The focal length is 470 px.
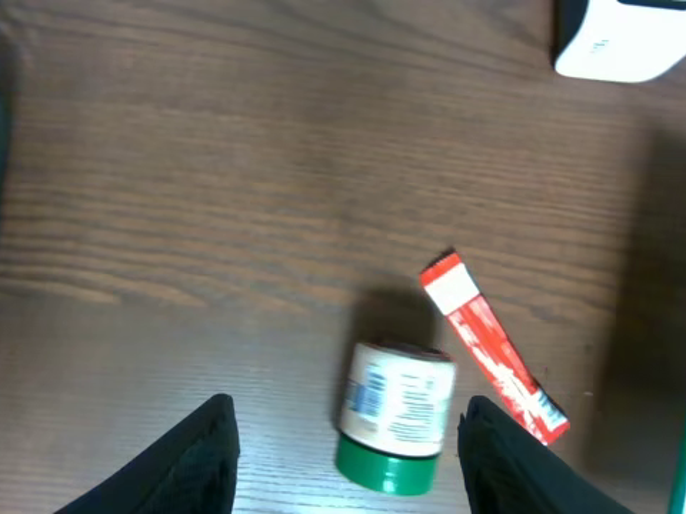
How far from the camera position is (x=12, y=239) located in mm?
321

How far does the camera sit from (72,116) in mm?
331

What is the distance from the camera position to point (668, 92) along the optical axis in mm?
377

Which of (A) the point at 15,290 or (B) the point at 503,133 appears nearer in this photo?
(A) the point at 15,290

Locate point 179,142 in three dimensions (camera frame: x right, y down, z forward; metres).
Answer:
(-0.119, -0.084, 0.337)

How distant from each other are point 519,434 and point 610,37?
13.68 inches

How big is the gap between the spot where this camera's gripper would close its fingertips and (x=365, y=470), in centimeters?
20.2

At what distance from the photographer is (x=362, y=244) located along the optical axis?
344 millimetres

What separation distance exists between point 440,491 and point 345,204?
22.2cm

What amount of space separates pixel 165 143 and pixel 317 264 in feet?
0.46

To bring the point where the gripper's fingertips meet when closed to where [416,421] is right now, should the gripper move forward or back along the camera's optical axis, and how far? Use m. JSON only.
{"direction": "forward", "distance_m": 0.179}

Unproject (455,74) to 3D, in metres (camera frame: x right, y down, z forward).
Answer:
(0.087, -0.142, 0.360)

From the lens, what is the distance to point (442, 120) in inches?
14.05

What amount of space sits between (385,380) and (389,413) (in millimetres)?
19

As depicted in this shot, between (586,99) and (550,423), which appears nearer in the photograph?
(550,423)

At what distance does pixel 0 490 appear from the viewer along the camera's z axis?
310mm

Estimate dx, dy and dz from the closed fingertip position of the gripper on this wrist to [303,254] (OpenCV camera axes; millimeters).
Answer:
(-28, -35, 245)

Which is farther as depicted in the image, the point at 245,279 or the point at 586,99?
the point at 586,99

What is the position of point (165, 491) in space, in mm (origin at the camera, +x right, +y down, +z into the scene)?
(-24, 32, 62)

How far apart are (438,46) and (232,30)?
158mm

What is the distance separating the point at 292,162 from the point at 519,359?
22.4 cm

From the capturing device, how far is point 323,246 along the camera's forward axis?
0.34m

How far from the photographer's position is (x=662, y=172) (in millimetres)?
371

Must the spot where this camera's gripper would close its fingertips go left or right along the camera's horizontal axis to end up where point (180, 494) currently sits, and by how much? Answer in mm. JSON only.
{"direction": "left", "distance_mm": 24}

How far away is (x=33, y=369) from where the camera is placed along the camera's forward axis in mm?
317
